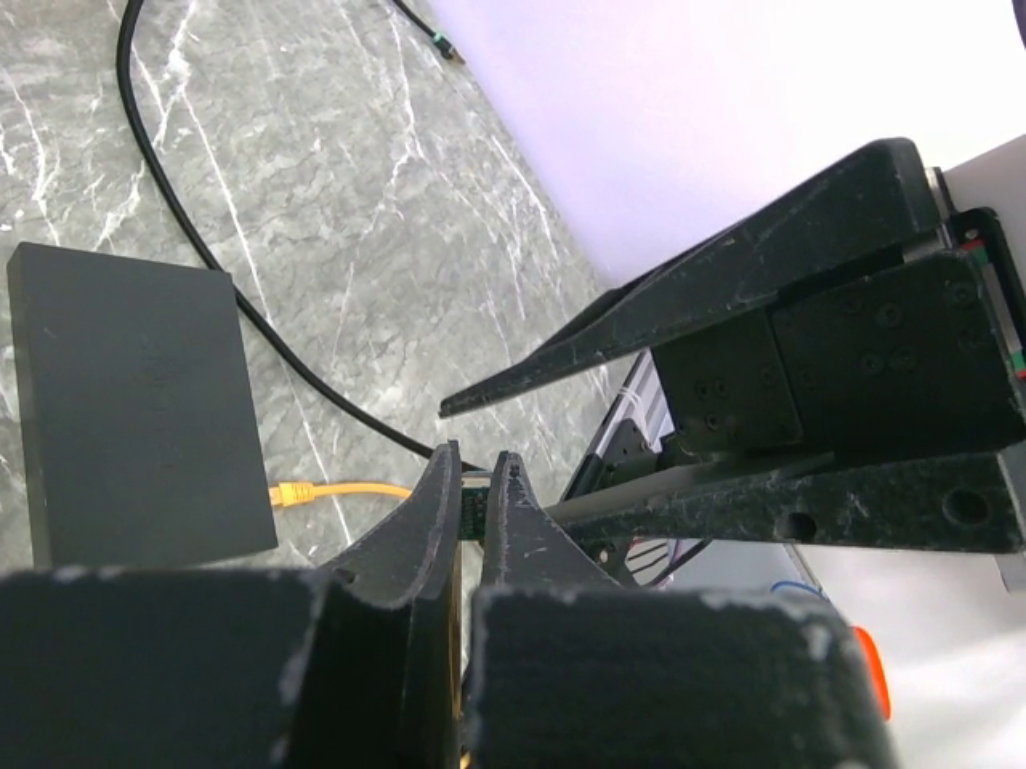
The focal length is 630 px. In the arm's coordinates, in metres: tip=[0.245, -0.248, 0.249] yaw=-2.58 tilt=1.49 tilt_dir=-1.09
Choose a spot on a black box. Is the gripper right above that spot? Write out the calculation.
Black box: pixel (145, 463)
Spot straight below the gripper: (132, 614)
Gap right in the image: about -0.023 m, ignoring height (the point only appears right of the landing spot because of the viewpoint)
Gap up in the image: about 0.059 m
Image right, in the arm's axes = (cos(yaw), sin(yaw)) = (cos(-2.58), sin(-2.58)) = (-0.846, -0.533)
Image up, in the arm's axes = (-sin(yaw), cos(yaw)) = (0.533, -0.846)
Move = gap right * image right + gap up * image up = -0.023 * (-0.846, -0.533) + 0.059 * (0.533, -0.846) = (0.051, -0.038) m
New position = tip + move = (0.245, -0.248) + (0.051, -0.038) = (0.296, -0.286) m
Length of the move = sqrt(0.051^2 + (-0.038)^2) = 0.064 m
Lined up (within 0.02 m)? 0.064 >= 0.02, so no
